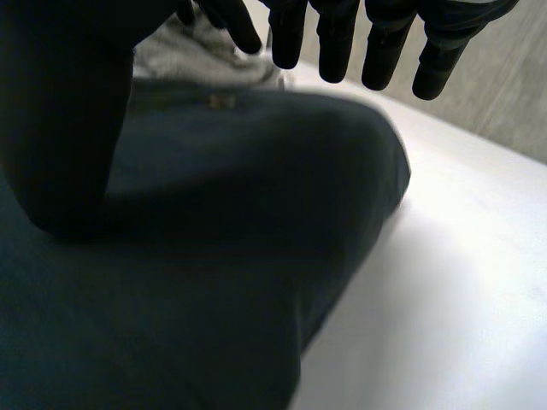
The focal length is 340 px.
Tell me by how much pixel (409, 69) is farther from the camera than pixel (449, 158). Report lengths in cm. 19.8
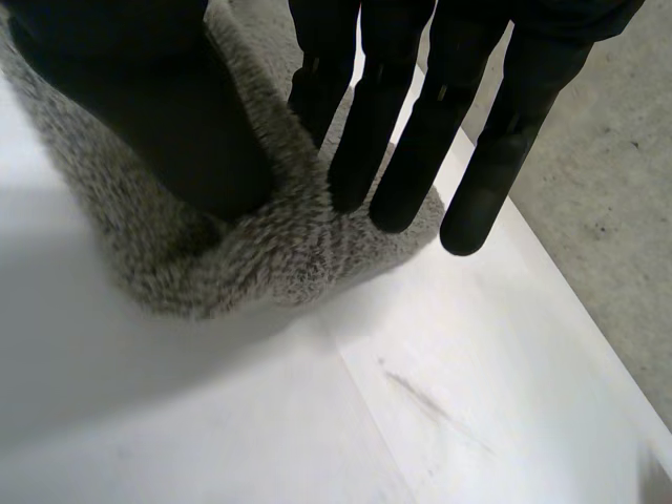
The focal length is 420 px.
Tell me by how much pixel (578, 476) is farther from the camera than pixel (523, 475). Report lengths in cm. 4.5
